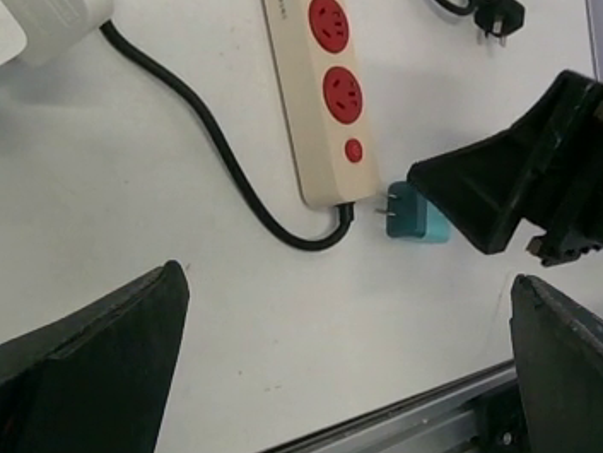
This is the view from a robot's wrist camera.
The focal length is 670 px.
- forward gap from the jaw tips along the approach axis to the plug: 0.215 m
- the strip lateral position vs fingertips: 0.036 m left
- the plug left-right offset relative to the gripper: 0.032 m right
